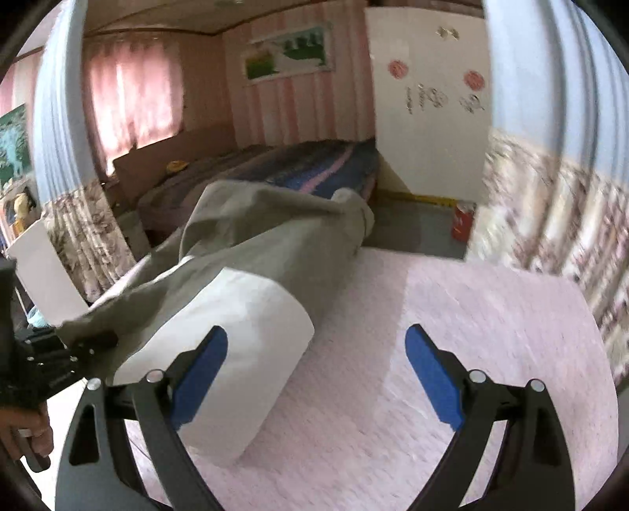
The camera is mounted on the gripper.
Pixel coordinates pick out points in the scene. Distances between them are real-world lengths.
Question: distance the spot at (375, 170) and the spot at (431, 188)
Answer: Approximately 0.85 m

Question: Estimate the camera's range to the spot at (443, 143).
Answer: Approximately 1.96 m

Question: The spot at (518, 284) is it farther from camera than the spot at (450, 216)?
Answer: No

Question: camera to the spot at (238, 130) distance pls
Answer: Approximately 3.20 m

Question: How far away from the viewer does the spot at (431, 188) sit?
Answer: Approximately 2.27 m

